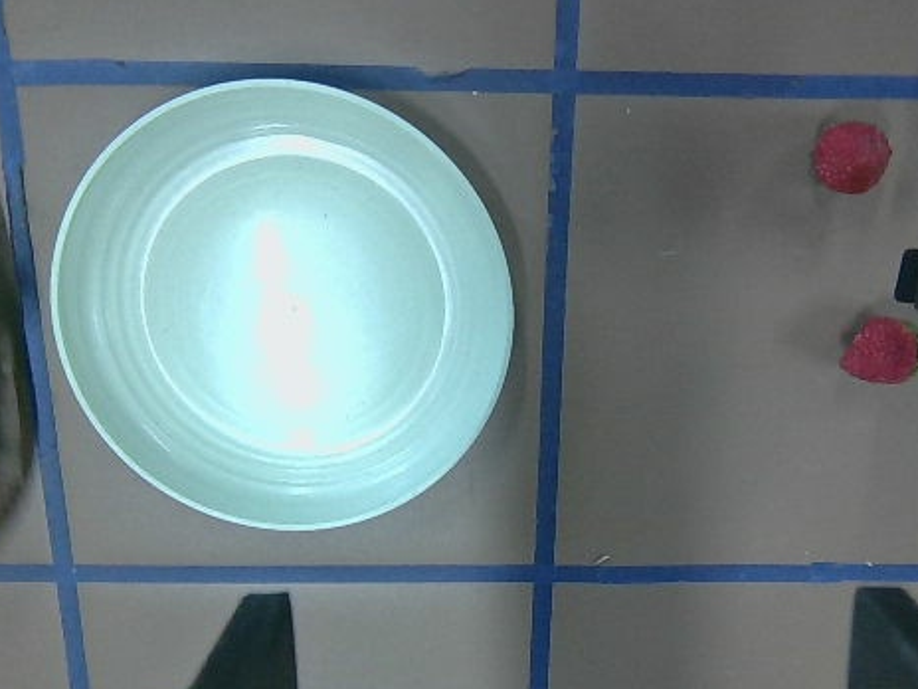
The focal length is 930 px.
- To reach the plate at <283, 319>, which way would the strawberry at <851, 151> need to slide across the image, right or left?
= left
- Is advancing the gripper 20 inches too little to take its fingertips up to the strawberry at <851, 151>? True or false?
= False
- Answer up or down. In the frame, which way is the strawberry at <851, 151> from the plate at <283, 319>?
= up
